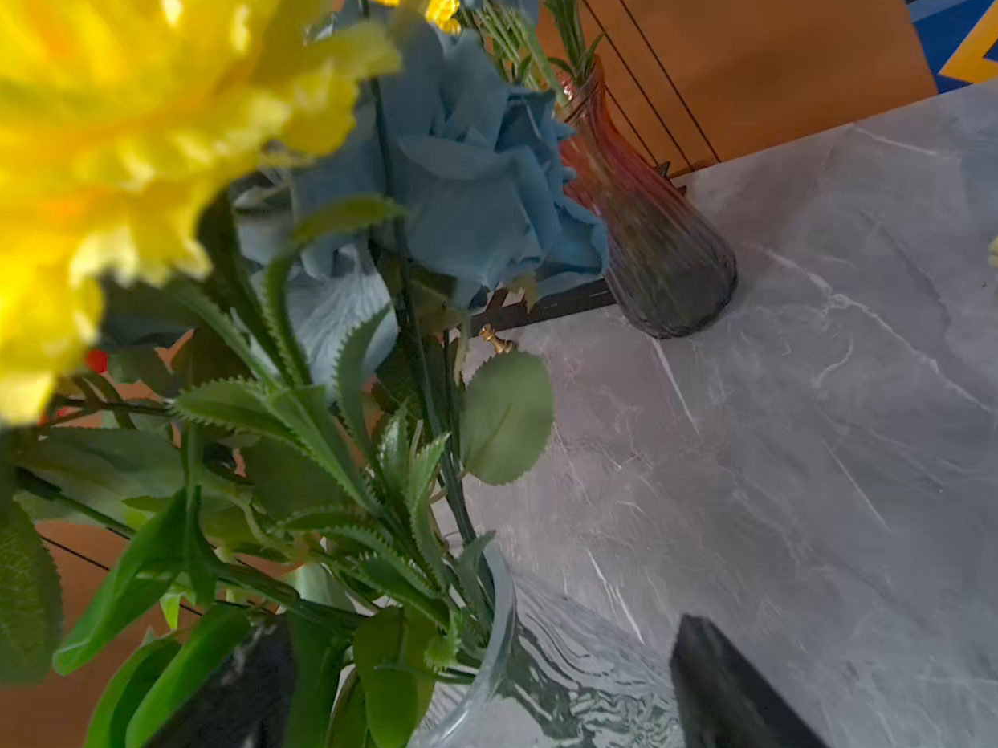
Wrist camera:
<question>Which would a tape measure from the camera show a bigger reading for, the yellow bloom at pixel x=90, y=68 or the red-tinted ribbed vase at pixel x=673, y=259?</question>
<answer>the red-tinted ribbed vase</answer>
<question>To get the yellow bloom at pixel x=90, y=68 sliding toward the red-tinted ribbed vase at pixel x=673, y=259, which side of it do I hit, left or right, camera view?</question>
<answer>left</answer>
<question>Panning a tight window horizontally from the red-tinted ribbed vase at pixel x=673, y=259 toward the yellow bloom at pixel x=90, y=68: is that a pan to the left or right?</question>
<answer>left</answer>
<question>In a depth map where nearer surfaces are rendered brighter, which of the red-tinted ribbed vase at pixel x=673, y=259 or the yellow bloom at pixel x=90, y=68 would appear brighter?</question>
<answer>the yellow bloom</answer>
